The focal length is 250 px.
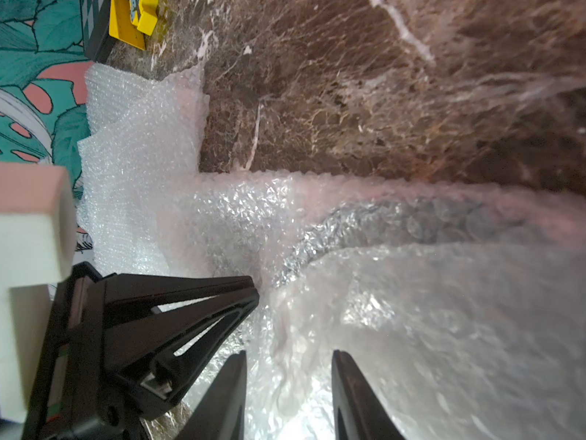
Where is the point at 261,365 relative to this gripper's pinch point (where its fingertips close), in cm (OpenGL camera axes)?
(-1.9, -4.0, -7.3)

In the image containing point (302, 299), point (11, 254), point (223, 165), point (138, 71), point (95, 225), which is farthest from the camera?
point (95, 225)

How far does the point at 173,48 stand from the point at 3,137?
433 mm

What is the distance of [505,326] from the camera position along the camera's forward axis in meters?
0.09

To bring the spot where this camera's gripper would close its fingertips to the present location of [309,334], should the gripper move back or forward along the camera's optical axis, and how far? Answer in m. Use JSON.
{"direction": "forward", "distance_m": 0.046}

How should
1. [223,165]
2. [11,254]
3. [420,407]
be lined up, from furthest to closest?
[223,165]
[420,407]
[11,254]

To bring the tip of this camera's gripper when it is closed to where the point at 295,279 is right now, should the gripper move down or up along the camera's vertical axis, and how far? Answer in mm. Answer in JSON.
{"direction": "up", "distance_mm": 20}

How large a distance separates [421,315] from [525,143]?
6.9 centimetres

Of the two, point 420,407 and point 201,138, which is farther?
point 201,138

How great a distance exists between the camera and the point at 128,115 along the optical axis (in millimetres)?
302

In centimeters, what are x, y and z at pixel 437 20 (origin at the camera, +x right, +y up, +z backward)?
(5.9, 7.6, -10.4)

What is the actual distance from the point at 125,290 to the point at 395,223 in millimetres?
144

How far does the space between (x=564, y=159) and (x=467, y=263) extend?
4.1 centimetres

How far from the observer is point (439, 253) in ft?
0.33

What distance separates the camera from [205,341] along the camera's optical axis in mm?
148

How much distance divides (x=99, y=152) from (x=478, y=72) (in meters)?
0.47

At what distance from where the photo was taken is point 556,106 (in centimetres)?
8.3

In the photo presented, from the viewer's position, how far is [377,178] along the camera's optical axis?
120 mm

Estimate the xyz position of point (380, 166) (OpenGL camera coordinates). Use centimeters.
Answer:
(4.1, 2.4, -12.0)

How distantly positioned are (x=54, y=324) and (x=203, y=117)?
167 mm

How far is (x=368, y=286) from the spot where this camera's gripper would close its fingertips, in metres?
0.05

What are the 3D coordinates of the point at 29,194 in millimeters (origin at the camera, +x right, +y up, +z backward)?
(-79, 7, -71)

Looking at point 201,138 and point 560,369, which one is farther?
point 201,138

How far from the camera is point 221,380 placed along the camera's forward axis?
0.08 m

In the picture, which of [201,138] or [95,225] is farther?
[95,225]

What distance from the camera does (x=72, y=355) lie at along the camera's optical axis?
0.11 metres

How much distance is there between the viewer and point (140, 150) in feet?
0.94
